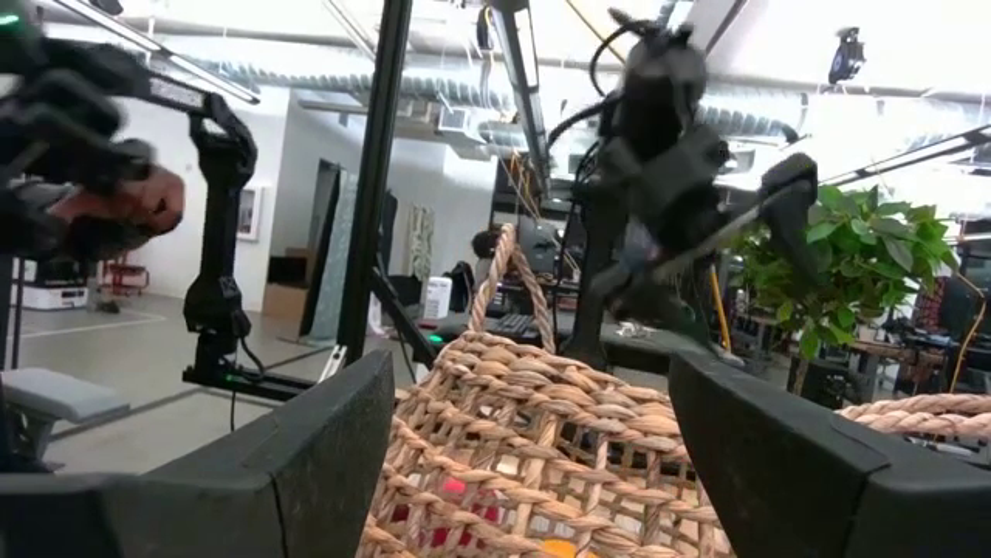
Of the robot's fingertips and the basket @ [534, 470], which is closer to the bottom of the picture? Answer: the basket @ [534, 470]
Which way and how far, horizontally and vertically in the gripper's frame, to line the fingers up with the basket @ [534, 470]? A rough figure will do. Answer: 1 cm to the right, 9 cm down
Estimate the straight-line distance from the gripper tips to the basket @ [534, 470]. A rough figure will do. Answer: 12 cm
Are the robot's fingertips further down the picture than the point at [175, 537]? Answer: no
